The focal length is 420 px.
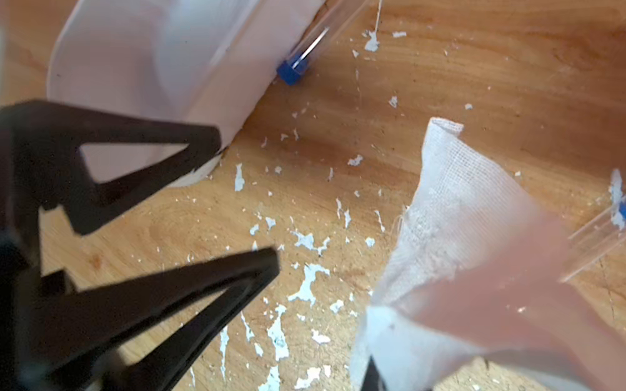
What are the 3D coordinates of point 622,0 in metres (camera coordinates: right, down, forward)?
(0.164, -0.096, 0.186)

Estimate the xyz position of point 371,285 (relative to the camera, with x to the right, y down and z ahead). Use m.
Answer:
(0.039, 0.051, 0.269)

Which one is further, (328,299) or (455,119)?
(328,299)

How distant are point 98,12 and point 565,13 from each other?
35.7cm

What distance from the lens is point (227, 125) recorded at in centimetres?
31.8

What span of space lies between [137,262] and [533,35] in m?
0.354

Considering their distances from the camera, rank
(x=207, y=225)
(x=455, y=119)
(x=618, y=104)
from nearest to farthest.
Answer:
(x=618, y=104), (x=455, y=119), (x=207, y=225)

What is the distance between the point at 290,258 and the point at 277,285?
0.066ft

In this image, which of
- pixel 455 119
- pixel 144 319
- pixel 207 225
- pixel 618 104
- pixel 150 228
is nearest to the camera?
pixel 144 319

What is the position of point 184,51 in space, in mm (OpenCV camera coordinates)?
(-109, -120, 385)

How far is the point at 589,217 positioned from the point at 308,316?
183 mm

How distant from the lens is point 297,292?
30.1cm

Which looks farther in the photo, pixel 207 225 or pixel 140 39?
pixel 140 39

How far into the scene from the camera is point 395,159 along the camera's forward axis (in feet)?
0.861

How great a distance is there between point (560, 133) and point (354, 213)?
0.134 metres

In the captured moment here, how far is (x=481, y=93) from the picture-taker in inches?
9.07

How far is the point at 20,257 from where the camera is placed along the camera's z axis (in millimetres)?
157

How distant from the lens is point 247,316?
1.068 feet

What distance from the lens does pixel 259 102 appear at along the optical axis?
334mm

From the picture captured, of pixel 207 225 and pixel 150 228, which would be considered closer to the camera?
pixel 207 225

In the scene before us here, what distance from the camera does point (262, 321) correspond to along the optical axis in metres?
0.318

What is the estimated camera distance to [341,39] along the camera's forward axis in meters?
0.292

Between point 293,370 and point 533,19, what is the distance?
0.255m
